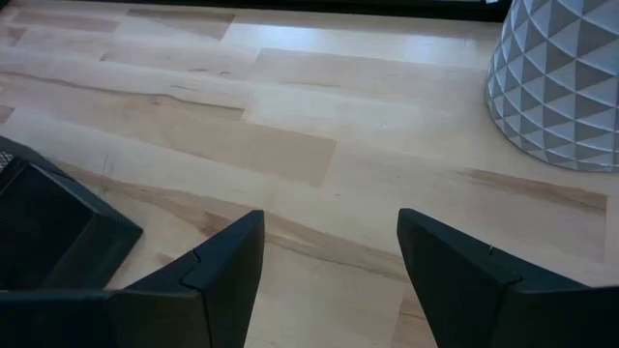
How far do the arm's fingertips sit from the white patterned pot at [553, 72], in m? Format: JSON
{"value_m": 0.143}
